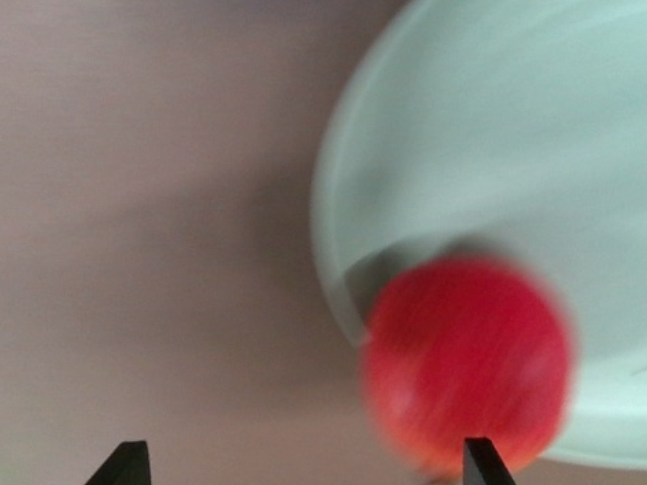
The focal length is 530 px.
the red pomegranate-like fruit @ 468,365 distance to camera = 6.5 in
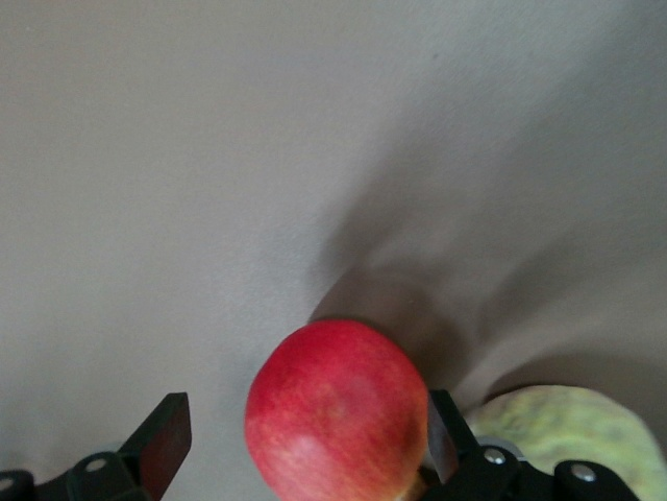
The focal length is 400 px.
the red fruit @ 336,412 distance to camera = 5.6 in
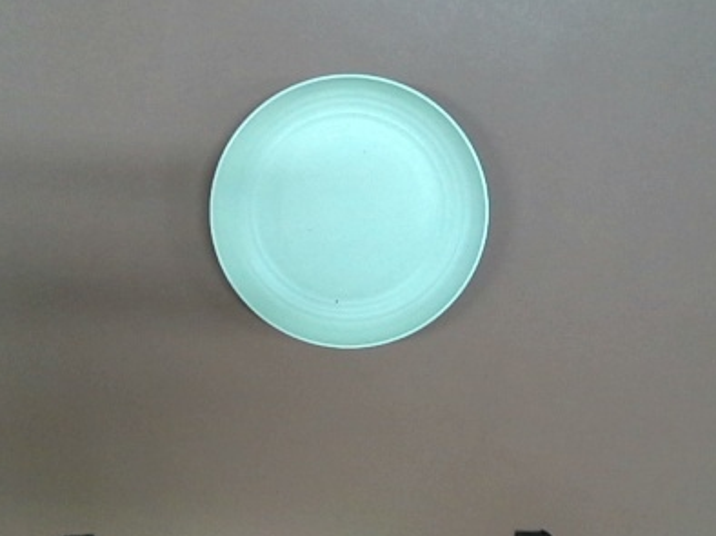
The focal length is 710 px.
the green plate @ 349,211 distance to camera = 23.2 in
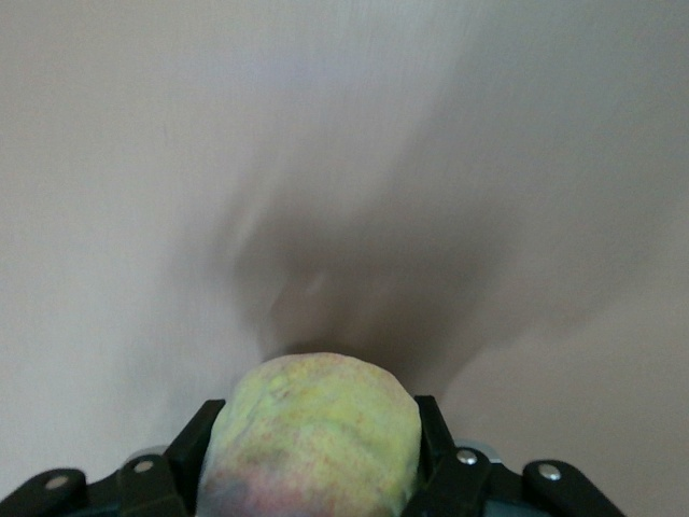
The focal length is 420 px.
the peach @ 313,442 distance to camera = 4.1 in
